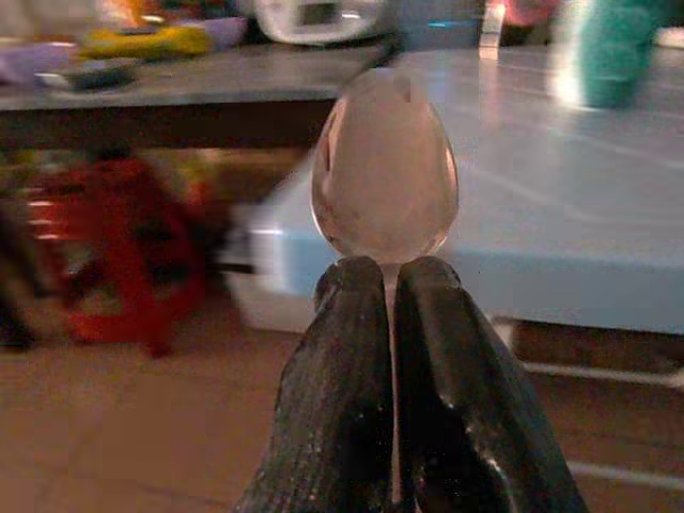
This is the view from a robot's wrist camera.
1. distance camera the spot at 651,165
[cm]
The camera is 25.0 centimeters from the spot at 651,165.
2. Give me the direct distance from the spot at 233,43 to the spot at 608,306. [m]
About 1.152 meters apart.
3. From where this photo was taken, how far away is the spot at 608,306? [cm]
17.6 centimeters.
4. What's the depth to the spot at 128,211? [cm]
Depth: 103.6 centimeters.
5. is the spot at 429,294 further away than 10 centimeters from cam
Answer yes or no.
no
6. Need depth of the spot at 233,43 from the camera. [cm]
110.8 centimeters or so.
